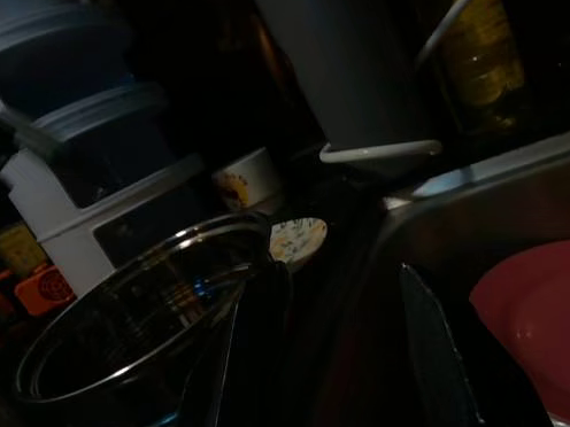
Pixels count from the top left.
Q1. If you measured from the camera, would the spot at pixel x=478, y=129 or the spot at pixel x=155, y=250 be closer?
A1. The spot at pixel x=155, y=250

Q2. The spot at pixel x=94, y=248 and the spot at pixel x=478, y=129: distance?
A2. 430 mm

Q3. How far is the spot at pixel x=341, y=338 from the spot at pixel x=476, y=32?
A3. 324 mm

